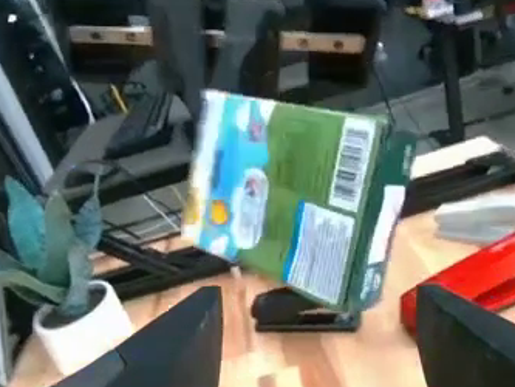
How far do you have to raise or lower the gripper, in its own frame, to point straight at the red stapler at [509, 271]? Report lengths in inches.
Down 6.4 inches
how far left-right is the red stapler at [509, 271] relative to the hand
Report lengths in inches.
Right 8.5 inches
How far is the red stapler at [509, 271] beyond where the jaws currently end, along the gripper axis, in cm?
34.3 centimetres
